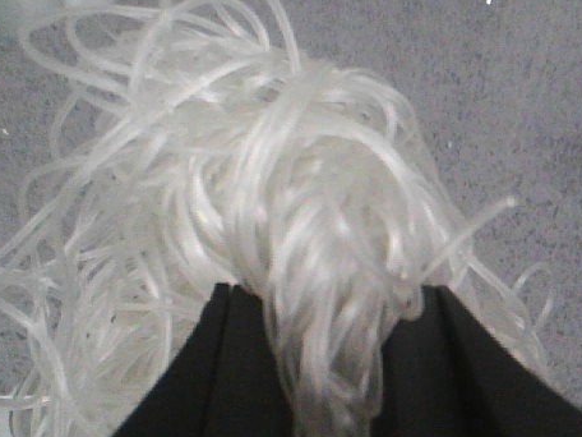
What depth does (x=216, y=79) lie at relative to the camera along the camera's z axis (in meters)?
0.140

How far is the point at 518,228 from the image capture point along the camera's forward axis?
352 mm

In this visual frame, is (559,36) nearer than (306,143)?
No

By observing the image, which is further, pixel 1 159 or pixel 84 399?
pixel 1 159

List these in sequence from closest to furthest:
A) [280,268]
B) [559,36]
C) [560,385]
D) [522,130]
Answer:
[280,268]
[560,385]
[522,130]
[559,36]

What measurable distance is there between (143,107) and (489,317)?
0.746 ft

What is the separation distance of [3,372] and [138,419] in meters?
0.231

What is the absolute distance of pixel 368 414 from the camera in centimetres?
9.6

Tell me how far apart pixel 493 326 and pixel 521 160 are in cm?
13.0

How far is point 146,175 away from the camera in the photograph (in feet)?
0.445

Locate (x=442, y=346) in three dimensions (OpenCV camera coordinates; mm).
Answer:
(23, 20, 96)

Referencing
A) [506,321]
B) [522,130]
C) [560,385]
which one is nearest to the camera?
[560,385]

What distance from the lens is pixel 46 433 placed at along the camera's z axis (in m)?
0.219

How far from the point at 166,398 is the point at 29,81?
40.7 cm

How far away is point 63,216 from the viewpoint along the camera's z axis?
341mm

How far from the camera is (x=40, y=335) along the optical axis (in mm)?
284

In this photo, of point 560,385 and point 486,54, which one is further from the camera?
point 486,54

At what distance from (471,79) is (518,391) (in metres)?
0.404

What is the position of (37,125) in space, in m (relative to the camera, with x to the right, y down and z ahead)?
(-0.159, -0.059, 0.407)

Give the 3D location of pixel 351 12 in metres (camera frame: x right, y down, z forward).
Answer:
(0.050, -0.172, 0.512)

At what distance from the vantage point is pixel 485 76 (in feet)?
1.486

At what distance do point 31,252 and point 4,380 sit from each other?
0.068 meters

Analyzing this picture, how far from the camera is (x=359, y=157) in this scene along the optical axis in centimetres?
11.9
